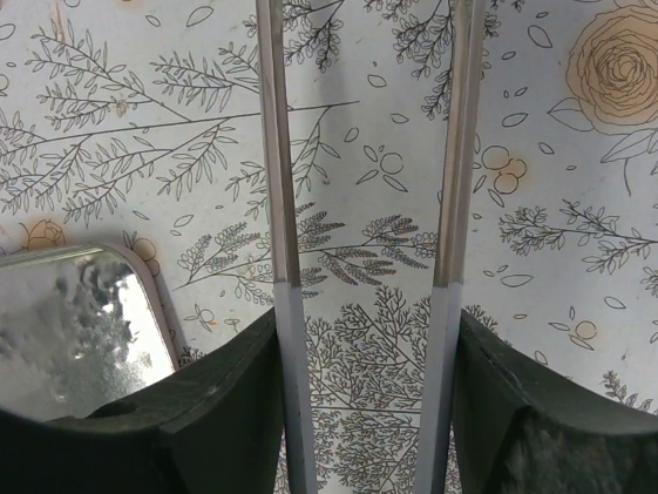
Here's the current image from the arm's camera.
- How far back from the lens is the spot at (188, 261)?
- The camera is 20.7 cm from the spot at (188, 261).
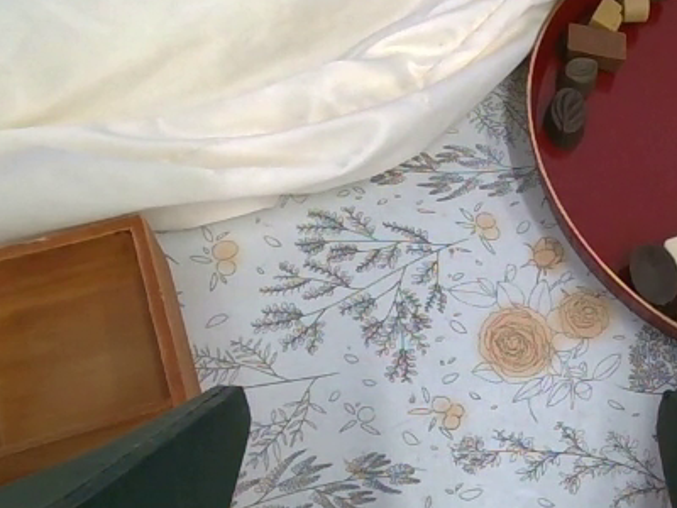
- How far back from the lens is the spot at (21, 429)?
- The camera is 34.9 cm from the spot at (21, 429).
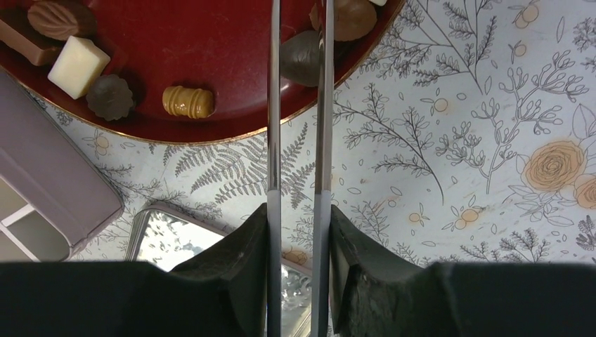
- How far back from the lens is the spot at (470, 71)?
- The camera is 19.5 cm from the spot at (470, 71).
